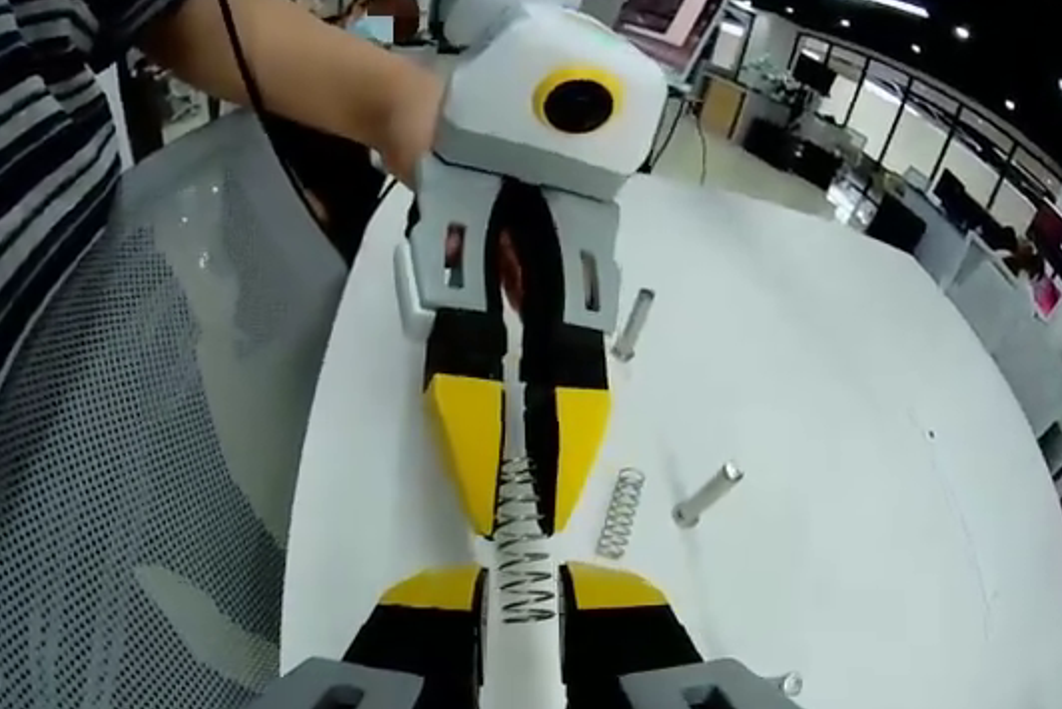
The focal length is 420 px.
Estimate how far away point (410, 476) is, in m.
0.23
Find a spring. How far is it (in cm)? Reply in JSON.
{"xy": [524, 570], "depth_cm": 12.0}
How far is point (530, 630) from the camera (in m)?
0.18
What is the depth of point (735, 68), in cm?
365.4
